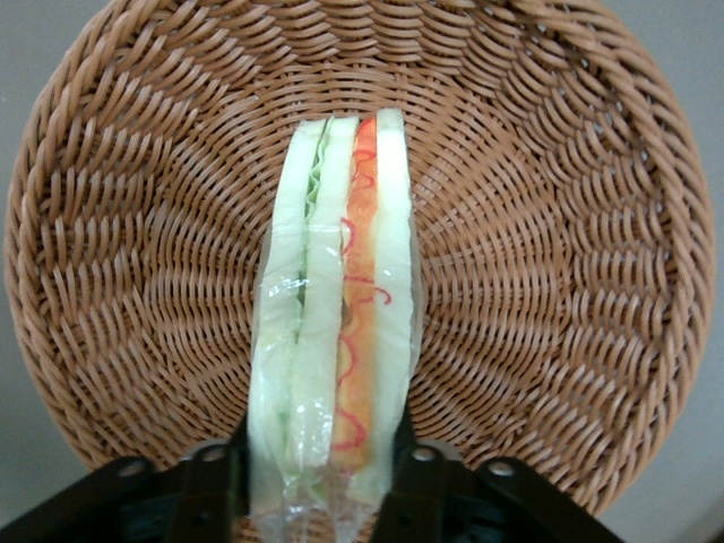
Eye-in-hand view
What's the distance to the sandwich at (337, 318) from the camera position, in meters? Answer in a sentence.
In this image, the depth of the sandwich at (337, 318) is roughly 0.134 m.
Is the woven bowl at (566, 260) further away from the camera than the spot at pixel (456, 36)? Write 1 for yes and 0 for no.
1
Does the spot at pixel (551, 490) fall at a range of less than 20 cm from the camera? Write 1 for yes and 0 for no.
1
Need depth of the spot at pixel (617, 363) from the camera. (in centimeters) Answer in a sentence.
From the lens, the spot at pixel (617, 363) is about 19.7 cm away.
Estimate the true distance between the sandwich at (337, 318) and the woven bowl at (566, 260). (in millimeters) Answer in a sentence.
The vector from the sandwich at (337, 318) to the woven bowl at (566, 260) has a length of 136 mm.
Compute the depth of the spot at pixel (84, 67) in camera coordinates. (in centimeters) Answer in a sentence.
The estimated depth of the spot at pixel (84, 67) from the camera is 16.5 cm.
